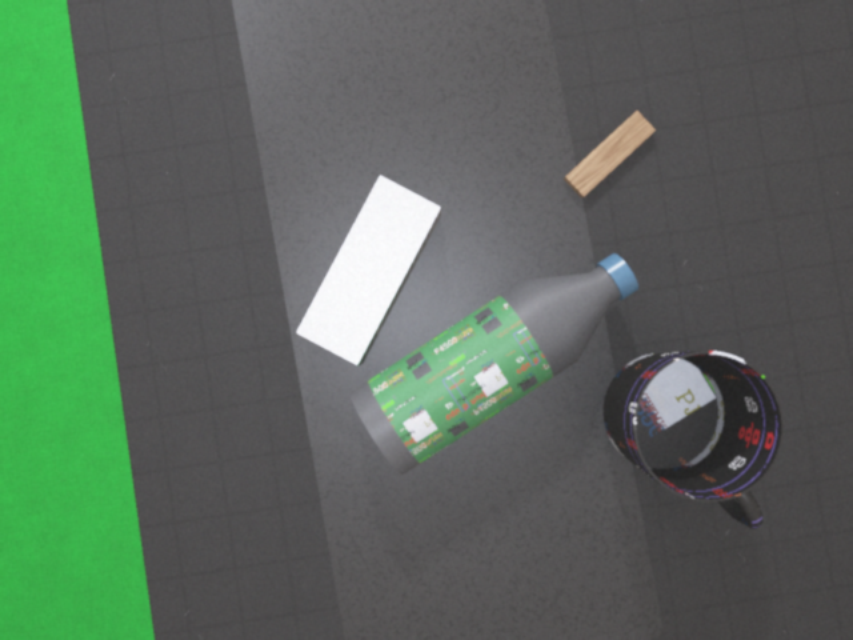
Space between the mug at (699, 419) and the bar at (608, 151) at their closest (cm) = 12 centimetres
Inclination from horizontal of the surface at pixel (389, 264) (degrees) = 0 degrees
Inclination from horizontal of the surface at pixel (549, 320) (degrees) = 4 degrees
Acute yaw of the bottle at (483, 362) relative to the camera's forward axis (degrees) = 59 degrees
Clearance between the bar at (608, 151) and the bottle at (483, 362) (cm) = 5 centimetres
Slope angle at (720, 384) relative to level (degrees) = 87 degrees
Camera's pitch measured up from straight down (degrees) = 1 degree
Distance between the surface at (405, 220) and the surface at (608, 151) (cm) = 16 centimetres
